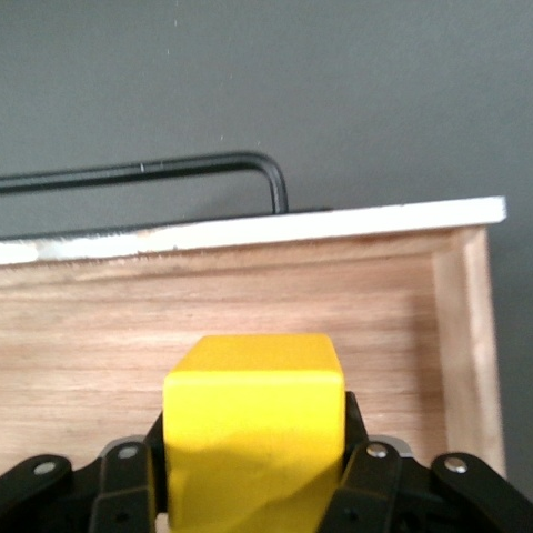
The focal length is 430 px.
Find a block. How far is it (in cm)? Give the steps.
Pixel: (253, 402)
Endpoints: (164, 433), (343, 433)
Size in the image = 343 - 164 = 179 px
Actual size ≈ 4.7 cm
Distance = focal length · actual size / size in the image = 430 · 4.7 / 179 = 11.3 cm
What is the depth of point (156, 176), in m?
0.203
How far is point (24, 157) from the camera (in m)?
0.351
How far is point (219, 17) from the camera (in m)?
0.336
